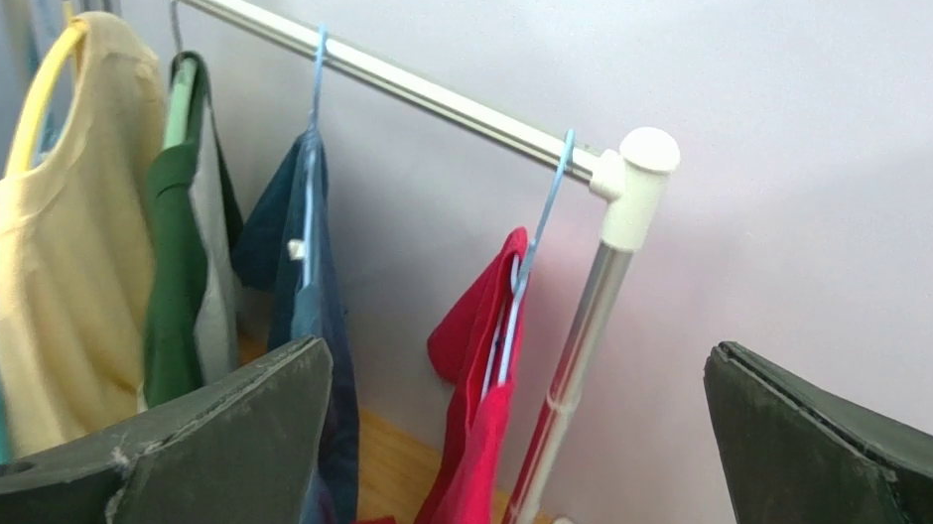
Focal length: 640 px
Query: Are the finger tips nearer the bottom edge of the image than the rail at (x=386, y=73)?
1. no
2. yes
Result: 2
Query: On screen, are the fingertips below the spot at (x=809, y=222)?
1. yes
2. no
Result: 1
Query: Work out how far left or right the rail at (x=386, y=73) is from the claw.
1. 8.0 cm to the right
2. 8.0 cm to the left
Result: 2
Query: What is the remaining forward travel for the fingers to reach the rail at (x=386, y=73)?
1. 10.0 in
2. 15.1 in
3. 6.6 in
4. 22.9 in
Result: 1
